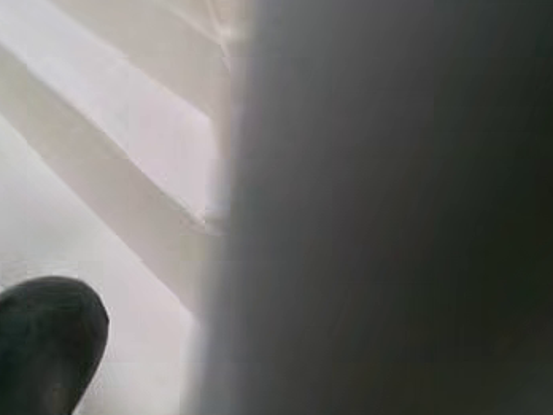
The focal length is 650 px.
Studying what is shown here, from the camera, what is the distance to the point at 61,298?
109 millimetres

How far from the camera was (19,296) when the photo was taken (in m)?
0.10

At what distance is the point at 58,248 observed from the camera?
0.15m

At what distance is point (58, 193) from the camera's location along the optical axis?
169 mm
